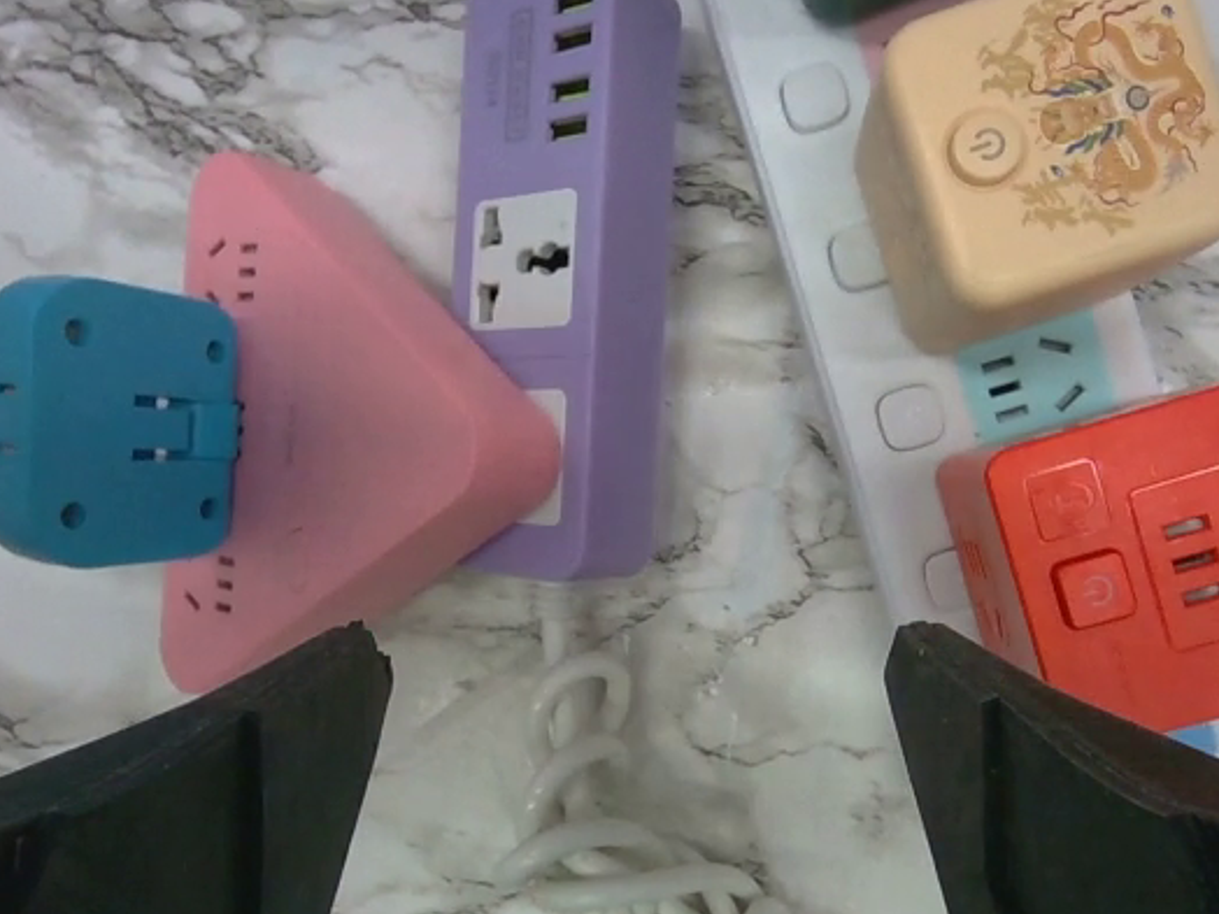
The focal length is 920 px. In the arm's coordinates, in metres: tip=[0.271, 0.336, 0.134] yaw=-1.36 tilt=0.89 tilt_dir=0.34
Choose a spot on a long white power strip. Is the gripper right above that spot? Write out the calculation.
Long white power strip: at (801, 73)
Where the gripper would land: (714, 600)
Offset right in the picture ≈ 0.027 m
Offset up in the picture ≈ 0.133 m
Picture right, in the arm's axes = (cos(yaw), sin(yaw)) = (cos(-1.36), sin(-1.36)) = (0.209, -0.978)
Picture up, in the arm's axes = (-sin(yaw), cos(yaw)) = (0.978, 0.209)
Move = offset right * picture right + offset up * picture up = 0.027 * (0.209, -0.978) + 0.133 * (0.978, 0.209) = (0.136, 0.001) m
New position = tip + move = (0.271, 0.336) + (0.136, 0.001) = (0.407, 0.337) m
Length of the move = sqrt(0.136^2 + 0.001^2) = 0.136 m
Lined up (within 0.02 m)? 0.136 >= 0.02, so no
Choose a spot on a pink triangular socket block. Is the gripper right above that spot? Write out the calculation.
Pink triangular socket block: at (394, 450)
Where the gripper would land: (714, 600)
Offset right in the picture ≈ -0.067 m
Offset up in the picture ≈ 0.039 m
Picture right, in the arm's axes = (cos(yaw), sin(yaw)) = (cos(-1.36), sin(-1.36)) = (0.209, -0.978)
Picture up, in the arm's axes = (-sin(yaw), cos(yaw)) = (0.978, 0.209)
Move = offset right * picture right + offset up * picture up = -0.067 * (0.209, -0.978) + 0.039 * (0.978, 0.209) = (0.024, 0.074) m
New position = tip + move = (0.271, 0.336) + (0.024, 0.074) = (0.295, 0.410) m
Length of the move = sqrt(0.024^2 + 0.074^2) = 0.078 m
Lined up (within 0.02 m)? 0.078 >= 0.02, so no
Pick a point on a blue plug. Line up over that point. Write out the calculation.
Blue plug: at (110, 415)
Where the gripper would land: (714, 600)
Offset right in the picture ≈ -0.128 m
Offset up in the picture ≈ 0.047 m
Picture right, in the arm's axes = (cos(yaw), sin(yaw)) = (cos(-1.36), sin(-1.36)) = (0.209, -0.978)
Picture up, in the arm's axes = (-sin(yaw), cos(yaw)) = (0.978, 0.209)
Move = offset right * picture right + offset up * picture up = -0.128 * (0.209, -0.978) + 0.047 * (0.978, 0.209) = (0.019, 0.135) m
New position = tip + move = (0.271, 0.336) + (0.019, 0.135) = (0.290, 0.471) m
Length of the move = sqrt(0.019^2 + 0.135^2) = 0.136 m
Already lined up (within 0.02 m)? 0.136 >= 0.02, so no
